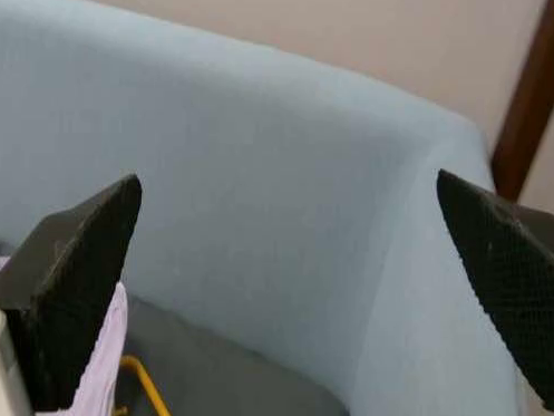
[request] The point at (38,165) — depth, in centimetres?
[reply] 68.1 cm.
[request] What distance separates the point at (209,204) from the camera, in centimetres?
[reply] 61.5 cm.
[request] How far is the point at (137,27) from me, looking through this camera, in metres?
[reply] 0.593 m.
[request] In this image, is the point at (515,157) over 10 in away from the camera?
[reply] Yes.
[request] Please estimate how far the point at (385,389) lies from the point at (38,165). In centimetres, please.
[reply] 68.1 cm.
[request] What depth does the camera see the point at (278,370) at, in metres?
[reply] 0.633 m.
